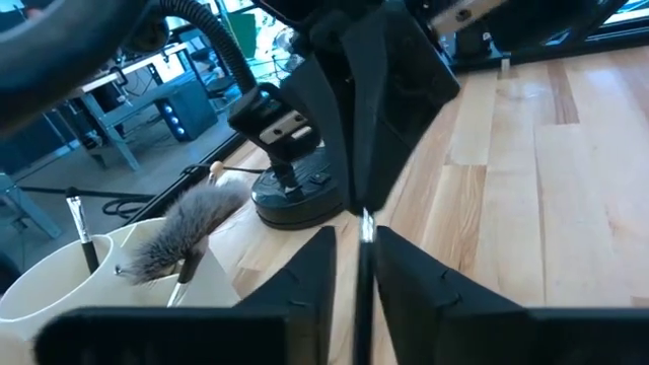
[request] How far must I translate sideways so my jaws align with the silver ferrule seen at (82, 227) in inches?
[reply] Left: 6.4 in.
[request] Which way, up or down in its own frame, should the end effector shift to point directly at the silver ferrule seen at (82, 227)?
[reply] Down.
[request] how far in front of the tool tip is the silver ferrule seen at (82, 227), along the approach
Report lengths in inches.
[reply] Approximately 3.4 in.
